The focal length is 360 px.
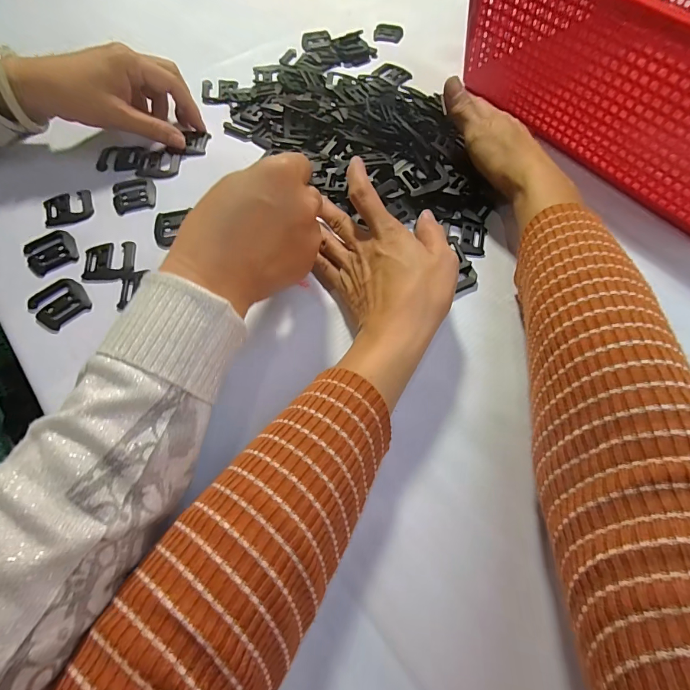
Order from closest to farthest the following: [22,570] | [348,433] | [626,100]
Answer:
[22,570]
[348,433]
[626,100]

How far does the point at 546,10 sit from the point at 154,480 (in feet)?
1.468

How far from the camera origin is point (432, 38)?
46.9 centimetres

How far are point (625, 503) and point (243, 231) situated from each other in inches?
8.48

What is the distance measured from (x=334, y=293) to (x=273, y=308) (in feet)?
0.159

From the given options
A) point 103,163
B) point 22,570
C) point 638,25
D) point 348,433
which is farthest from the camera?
point 103,163

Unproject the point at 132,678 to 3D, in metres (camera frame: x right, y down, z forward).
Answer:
(-0.074, 0.116, 0.126)

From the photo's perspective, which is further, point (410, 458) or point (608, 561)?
point (410, 458)

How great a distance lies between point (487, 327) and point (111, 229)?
32.4cm

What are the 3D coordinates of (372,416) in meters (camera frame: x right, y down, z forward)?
(0.014, 0.037, 0.190)

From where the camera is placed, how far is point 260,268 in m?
0.207

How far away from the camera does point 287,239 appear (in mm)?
208

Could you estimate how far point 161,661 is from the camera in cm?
12.9

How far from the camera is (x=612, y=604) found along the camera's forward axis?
133 mm

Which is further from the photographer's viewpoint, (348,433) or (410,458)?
(410,458)

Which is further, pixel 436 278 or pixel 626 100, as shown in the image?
pixel 626 100

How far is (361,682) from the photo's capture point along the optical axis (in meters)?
0.181

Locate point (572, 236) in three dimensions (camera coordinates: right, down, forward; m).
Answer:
(0.140, -0.067, 0.224)

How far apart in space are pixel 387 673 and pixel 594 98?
442 mm

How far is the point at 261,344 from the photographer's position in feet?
0.855

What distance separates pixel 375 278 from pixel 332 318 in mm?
53

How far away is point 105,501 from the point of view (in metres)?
0.144

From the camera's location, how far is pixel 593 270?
0.204 m
